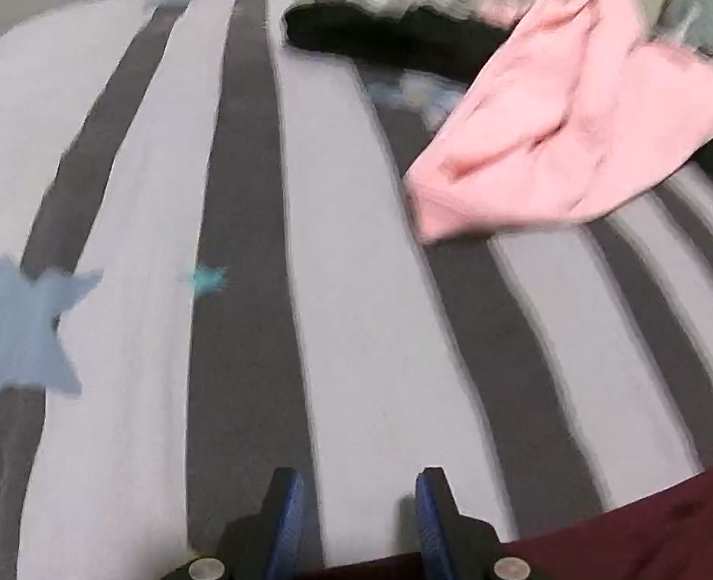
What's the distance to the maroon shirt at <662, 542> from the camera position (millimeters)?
120 mm
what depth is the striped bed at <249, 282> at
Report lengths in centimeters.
19 cm
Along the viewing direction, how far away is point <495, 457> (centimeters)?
15 cm
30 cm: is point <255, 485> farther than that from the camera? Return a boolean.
False
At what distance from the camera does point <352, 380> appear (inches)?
6 in
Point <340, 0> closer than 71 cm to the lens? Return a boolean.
True
